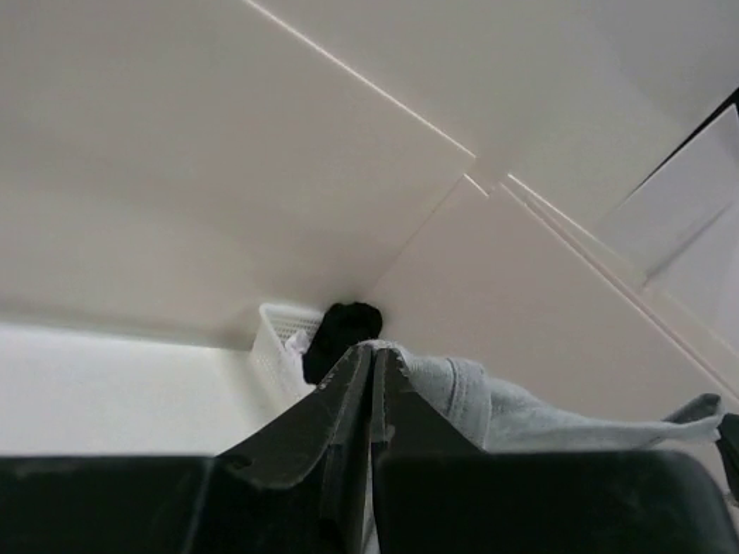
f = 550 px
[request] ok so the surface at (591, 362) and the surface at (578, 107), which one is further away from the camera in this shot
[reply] surface at (578, 107)
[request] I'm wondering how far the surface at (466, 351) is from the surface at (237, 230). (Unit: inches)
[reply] 18.1
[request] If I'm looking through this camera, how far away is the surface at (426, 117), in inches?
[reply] 36.4
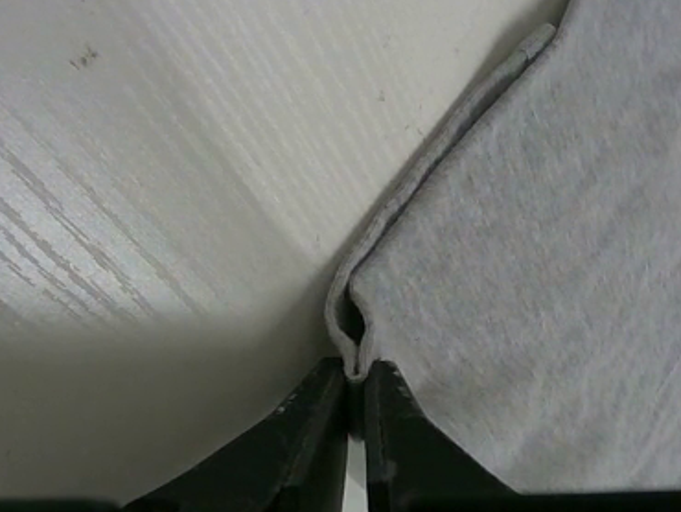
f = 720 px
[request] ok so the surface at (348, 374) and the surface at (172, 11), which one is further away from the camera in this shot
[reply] surface at (348, 374)
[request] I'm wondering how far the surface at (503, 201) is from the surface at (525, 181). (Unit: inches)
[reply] 0.5
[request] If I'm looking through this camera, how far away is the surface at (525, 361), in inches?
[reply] 8.5
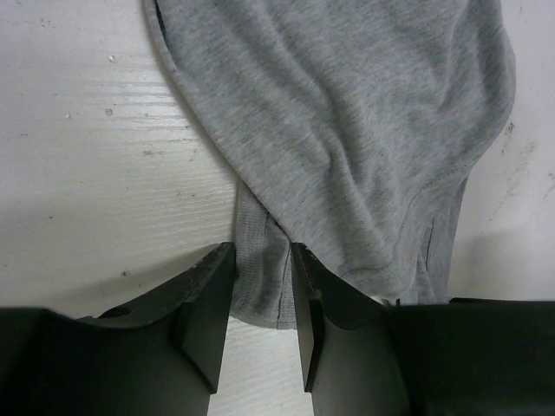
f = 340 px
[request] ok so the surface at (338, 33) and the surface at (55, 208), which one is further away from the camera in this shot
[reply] surface at (338, 33)
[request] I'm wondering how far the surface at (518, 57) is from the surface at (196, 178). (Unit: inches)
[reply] 9.6
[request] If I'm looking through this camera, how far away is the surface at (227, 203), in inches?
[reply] 5.9
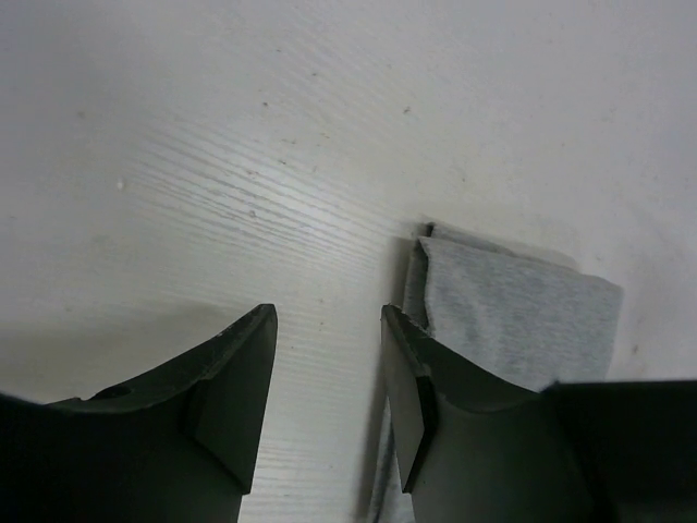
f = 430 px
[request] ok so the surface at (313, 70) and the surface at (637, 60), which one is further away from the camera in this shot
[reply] surface at (637, 60)
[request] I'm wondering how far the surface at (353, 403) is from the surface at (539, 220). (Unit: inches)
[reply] 7.1
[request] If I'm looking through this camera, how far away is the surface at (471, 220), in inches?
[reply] 9.8
